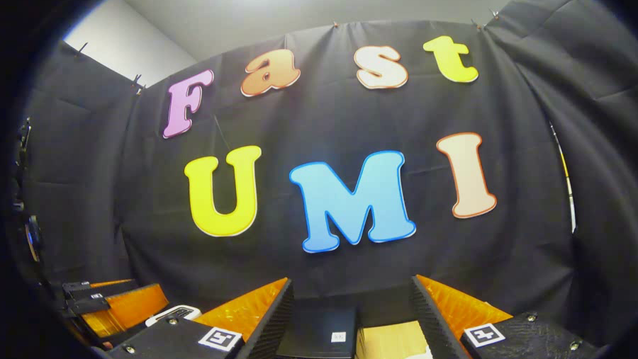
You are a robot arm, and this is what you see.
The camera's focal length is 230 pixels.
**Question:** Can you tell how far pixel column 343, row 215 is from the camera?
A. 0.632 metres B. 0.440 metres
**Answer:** A

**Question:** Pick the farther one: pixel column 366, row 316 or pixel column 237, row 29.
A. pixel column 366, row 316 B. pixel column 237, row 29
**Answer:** B

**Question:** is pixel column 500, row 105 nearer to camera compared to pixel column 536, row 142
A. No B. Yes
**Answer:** A

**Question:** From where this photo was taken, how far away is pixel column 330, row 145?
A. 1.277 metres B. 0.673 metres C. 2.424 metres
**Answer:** B

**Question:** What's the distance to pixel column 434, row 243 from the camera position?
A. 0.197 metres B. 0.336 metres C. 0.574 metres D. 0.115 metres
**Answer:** C

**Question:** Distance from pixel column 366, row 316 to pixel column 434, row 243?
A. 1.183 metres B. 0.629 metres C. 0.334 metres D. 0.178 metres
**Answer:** C

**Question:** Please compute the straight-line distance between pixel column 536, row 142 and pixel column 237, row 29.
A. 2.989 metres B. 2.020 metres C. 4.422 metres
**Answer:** B

